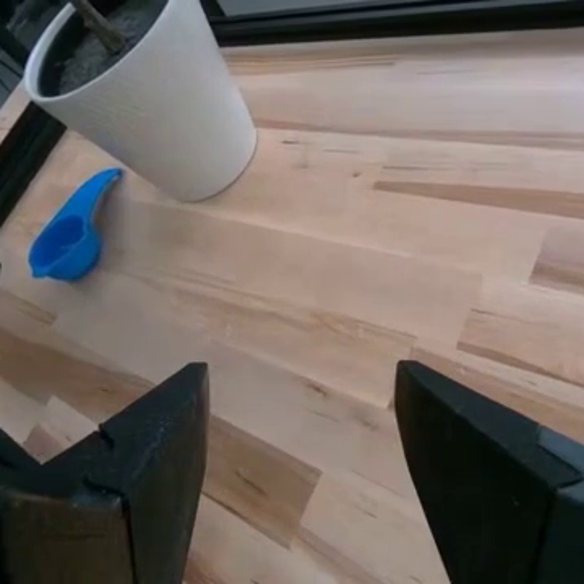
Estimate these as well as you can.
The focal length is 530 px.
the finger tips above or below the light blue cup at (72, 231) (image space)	below
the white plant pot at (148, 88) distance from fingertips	27.5 centimetres
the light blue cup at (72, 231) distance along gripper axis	35.8 centimetres
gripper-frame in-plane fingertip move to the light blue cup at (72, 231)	17.5 centimetres to the left, 5.6 centimetres down
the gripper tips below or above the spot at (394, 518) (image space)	above
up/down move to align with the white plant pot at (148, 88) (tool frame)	6.1 centimetres up
